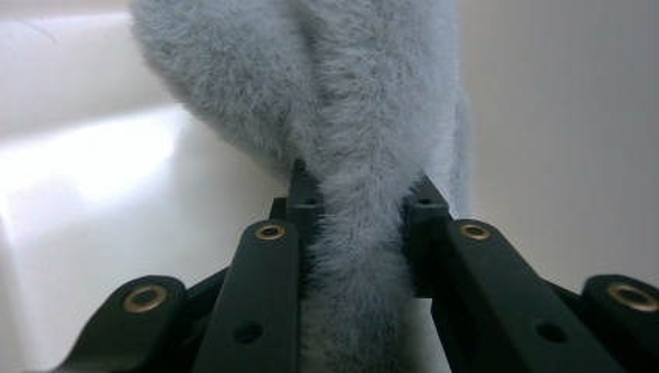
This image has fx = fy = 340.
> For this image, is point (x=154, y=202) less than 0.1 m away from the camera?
No.
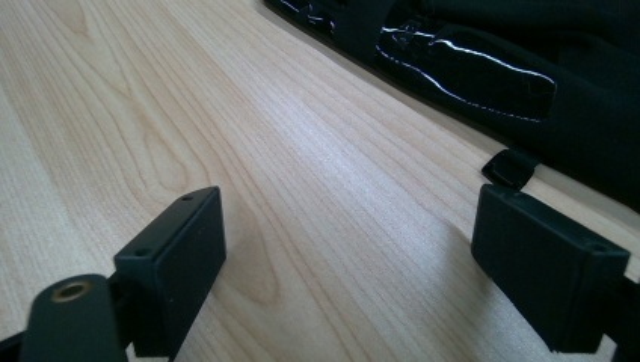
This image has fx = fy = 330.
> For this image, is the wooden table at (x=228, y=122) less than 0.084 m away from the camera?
No.
